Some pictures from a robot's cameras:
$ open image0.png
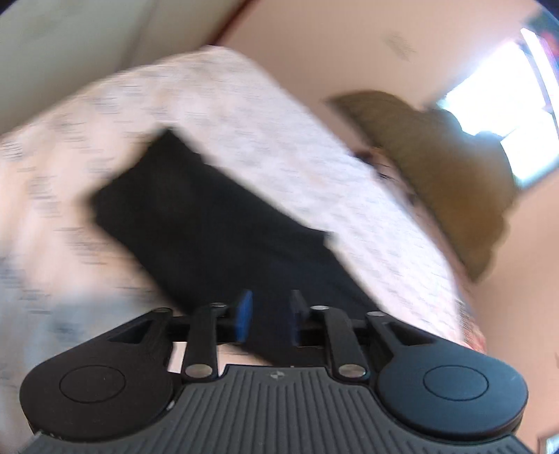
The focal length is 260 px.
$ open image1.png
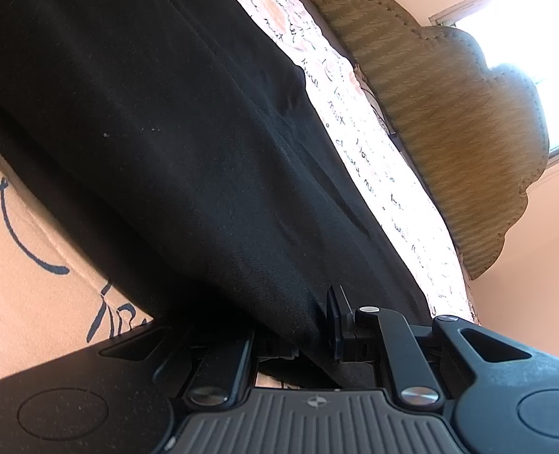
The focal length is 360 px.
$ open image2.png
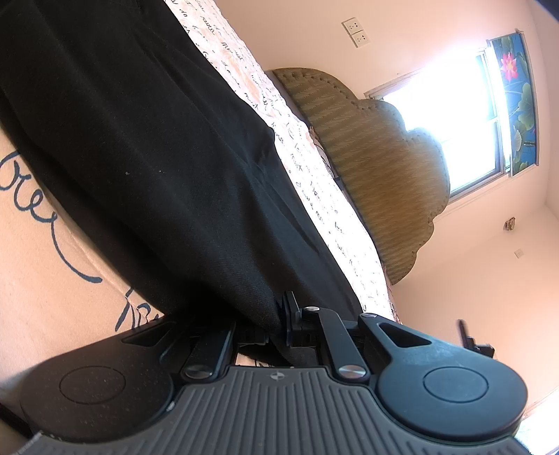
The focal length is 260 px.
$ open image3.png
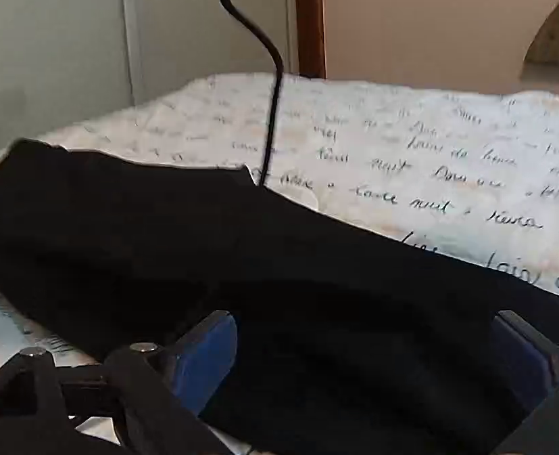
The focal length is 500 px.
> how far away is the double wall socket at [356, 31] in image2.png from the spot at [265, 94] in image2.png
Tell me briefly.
approx 1154 mm
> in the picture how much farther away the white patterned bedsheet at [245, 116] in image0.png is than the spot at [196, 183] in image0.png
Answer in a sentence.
My estimate is 180 mm.
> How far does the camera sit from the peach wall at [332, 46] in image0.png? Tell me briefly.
Somewhere near 1193 mm.
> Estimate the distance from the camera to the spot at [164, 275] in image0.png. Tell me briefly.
Around 231 mm.
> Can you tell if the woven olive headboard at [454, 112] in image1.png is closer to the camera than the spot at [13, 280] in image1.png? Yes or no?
No
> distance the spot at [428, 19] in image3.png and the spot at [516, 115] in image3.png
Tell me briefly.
Roughly 1096 mm.
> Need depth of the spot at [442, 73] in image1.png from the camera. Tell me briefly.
1363 mm from the camera.
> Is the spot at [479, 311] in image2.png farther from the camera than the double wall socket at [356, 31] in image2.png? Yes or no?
Yes
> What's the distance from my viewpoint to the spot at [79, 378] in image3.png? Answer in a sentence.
It's roughly 87 mm from the lens.
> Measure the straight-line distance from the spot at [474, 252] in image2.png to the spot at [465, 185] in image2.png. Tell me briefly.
Approximately 806 mm.
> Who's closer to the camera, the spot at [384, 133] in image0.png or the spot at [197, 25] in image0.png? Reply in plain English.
The spot at [197, 25] in image0.png, by the look of it.
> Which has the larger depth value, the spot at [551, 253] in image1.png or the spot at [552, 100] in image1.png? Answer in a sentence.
My answer is the spot at [551, 253] in image1.png.
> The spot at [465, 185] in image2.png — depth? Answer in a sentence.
That's 1769 mm.
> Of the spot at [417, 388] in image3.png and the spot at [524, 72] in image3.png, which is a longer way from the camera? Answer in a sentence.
The more distant is the spot at [524, 72] in image3.png.
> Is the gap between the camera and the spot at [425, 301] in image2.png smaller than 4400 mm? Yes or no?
Yes
